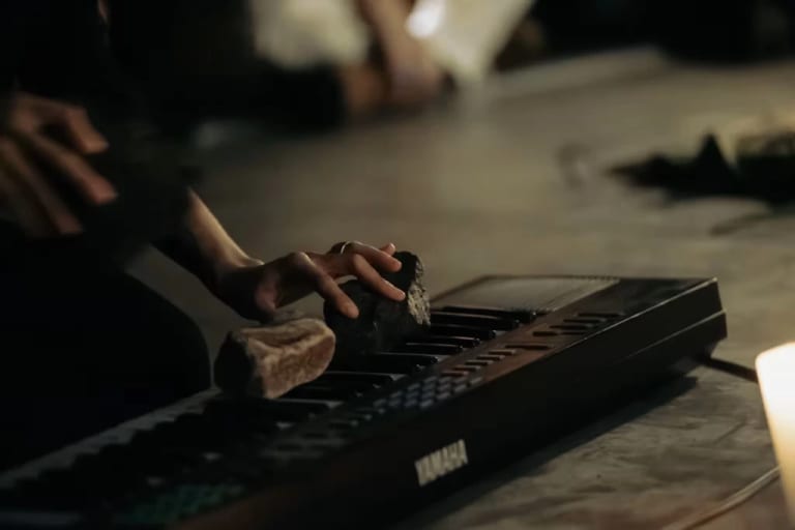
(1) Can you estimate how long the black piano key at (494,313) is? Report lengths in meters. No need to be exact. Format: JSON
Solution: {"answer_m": 0.1}
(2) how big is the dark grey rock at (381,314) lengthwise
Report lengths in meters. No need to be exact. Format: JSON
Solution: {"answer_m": 0.1}
